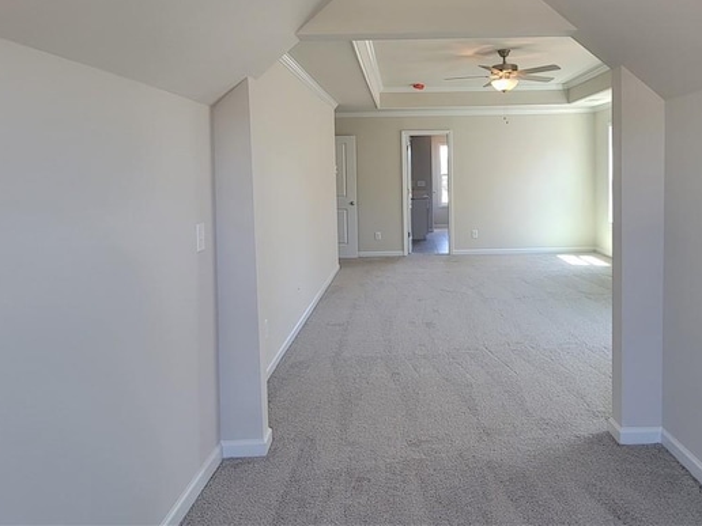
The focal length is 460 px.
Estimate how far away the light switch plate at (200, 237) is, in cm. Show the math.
Edge pixels: (200, 223), (200, 251)
Physical size ~ 12.7 cm
Size in pixels = 251 - 223 = 28 px
Depth = focal length * physical size / size in pixels = 460 * 12.7 / 28 = 208.6 cm
